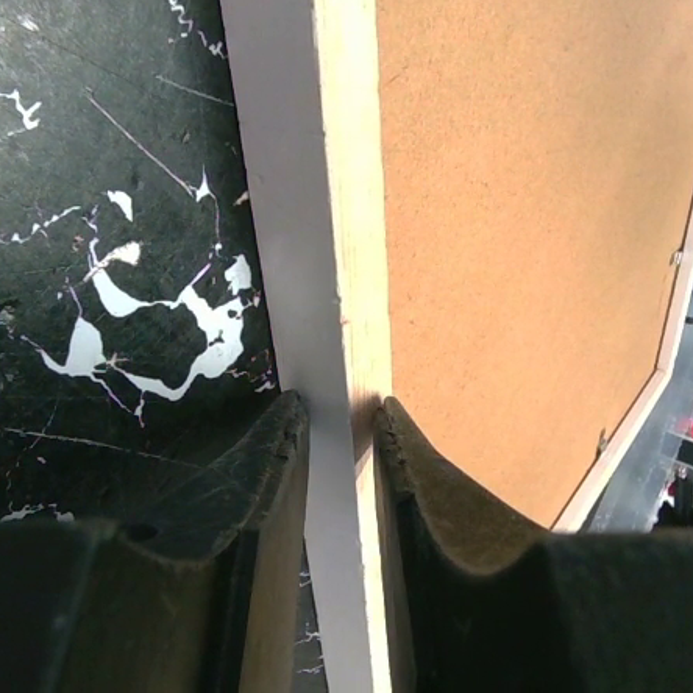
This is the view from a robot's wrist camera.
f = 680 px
1. How far does the TCP still need to travel forward to reach the level of the plain brown backing board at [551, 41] in m? Answer in JSON.
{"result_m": 0.101}
2. In which direction and by how much should the end effector translate sideways to align with the plain brown backing board in m? Answer in JSON. Positive means left.
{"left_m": -0.060}
